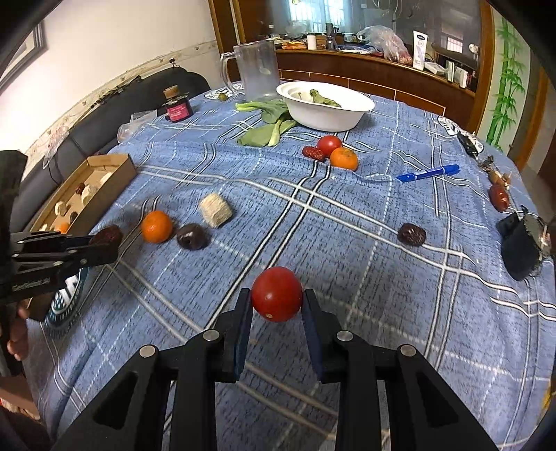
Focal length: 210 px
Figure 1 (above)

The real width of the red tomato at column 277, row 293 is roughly 2.8 centimetres.
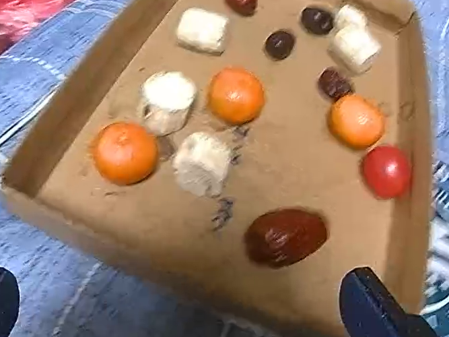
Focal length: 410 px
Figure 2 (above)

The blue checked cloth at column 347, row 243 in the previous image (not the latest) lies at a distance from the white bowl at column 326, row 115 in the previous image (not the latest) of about 18.4 centimetres.
